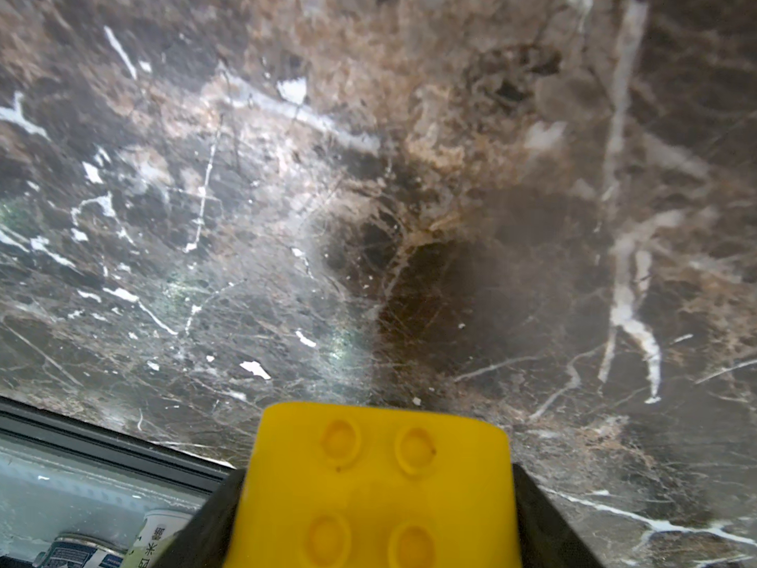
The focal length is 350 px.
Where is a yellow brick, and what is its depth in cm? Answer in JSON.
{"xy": [378, 505], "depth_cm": 6.9}
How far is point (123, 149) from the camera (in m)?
0.100
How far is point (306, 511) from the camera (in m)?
0.069
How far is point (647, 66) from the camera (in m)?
0.074
